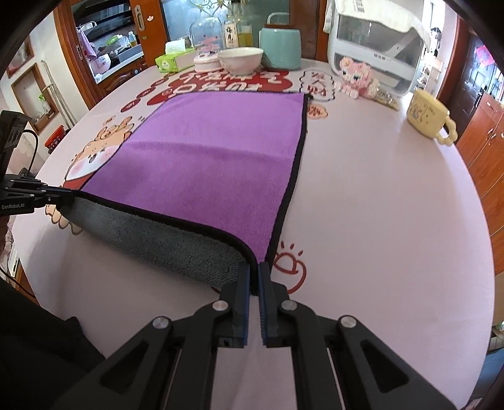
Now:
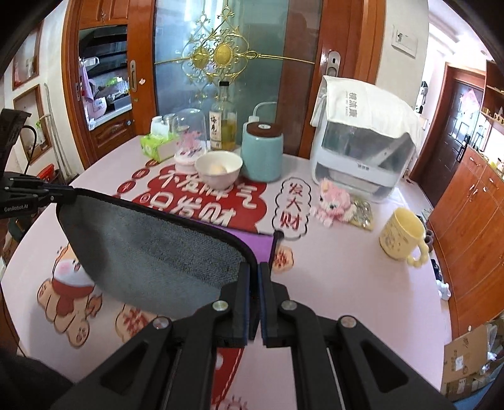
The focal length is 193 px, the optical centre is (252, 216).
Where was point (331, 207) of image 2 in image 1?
[355, 78]
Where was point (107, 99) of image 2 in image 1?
[111, 55]
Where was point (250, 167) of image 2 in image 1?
[271, 57]
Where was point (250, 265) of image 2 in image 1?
on the gripper
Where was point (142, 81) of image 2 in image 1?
[150, 18]
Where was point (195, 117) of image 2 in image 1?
[211, 25]
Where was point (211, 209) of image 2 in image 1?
[237, 85]
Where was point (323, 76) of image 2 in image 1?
out of view
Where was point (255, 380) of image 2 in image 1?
[310, 216]
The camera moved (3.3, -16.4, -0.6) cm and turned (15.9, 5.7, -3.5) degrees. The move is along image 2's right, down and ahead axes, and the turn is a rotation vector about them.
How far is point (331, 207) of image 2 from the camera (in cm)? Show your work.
Match in image 1: (355, 78)
Lens distortion: too large to triangulate
Estimated depth ≈ 37.6 cm
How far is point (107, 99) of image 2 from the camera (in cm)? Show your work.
Match in image 1: (111, 55)
Lens distortion: too large to triangulate
Estimated depth ≈ 106.2 cm
